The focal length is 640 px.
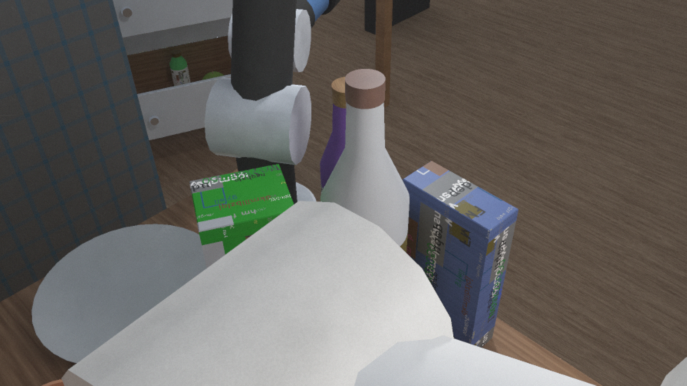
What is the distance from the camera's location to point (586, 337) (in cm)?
151.9

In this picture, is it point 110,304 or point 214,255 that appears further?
point 110,304

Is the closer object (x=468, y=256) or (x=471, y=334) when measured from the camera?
(x=468, y=256)

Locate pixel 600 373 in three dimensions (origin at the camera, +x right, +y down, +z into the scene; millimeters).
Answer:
(576, 405, 1442)

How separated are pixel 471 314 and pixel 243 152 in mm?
286

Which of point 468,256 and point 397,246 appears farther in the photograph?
point 468,256

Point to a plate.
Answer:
[112,285]

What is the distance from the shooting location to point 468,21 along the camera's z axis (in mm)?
2848

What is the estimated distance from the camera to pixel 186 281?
2.380 ft

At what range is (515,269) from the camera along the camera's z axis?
1.69 metres

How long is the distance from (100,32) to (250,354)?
947mm

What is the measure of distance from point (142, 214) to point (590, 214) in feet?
4.11

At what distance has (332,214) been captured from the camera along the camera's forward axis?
248mm

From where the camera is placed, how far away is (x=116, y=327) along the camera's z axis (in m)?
0.68

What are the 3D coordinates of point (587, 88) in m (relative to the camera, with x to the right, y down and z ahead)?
(0.905, -0.388, 2.386)

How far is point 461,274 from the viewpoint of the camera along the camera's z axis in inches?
22.99

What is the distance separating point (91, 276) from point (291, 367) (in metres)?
0.59

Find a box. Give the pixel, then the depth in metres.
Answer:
[460,246], 0.566 metres

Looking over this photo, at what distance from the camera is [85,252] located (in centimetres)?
74.6
